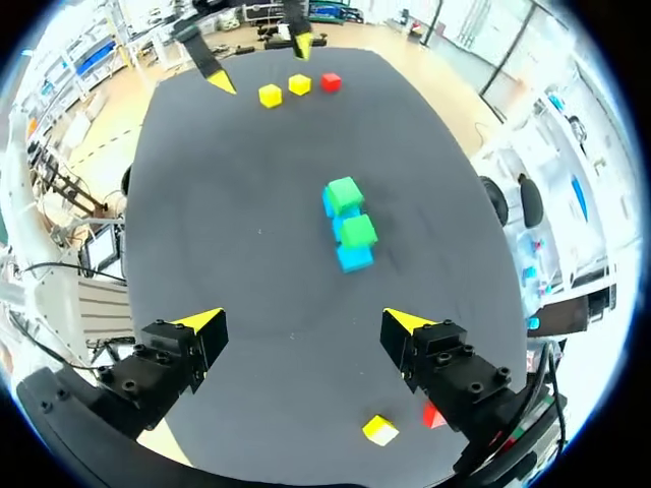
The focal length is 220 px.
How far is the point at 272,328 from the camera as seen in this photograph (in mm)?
236

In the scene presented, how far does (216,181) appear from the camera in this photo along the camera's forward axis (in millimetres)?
289

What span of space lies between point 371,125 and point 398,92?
18.3 cm

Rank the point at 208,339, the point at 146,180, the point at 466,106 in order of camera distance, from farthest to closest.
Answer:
1. the point at 466,106
2. the point at 146,180
3. the point at 208,339

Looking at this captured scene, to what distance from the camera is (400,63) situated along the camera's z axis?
1.768 m

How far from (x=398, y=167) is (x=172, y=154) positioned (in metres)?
0.389

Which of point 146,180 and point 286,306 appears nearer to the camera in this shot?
point 286,306

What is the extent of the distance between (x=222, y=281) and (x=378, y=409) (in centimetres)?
27.1

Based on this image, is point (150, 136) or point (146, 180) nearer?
point (146, 180)

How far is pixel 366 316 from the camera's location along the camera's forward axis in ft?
0.817

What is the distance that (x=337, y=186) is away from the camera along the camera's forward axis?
234mm

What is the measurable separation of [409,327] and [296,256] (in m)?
0.196

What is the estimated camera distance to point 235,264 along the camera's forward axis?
25.5 cm

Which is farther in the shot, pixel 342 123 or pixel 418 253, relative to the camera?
pixel 342 123

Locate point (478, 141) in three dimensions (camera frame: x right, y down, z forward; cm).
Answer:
(164.2, -93.0, 147.7)

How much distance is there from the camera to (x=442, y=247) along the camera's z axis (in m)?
0.288

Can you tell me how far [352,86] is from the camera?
1.275 ft

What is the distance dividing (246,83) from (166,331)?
1.605ft

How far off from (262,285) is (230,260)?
2.04 inches

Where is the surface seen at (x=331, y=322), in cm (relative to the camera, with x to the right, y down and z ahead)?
(2.4, 10.4, 24.4)

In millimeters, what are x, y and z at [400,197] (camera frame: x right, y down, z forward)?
(136, -59, 306)

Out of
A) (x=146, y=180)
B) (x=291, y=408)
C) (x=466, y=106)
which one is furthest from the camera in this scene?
(x=466, y=106)

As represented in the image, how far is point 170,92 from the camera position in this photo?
0.358 metres
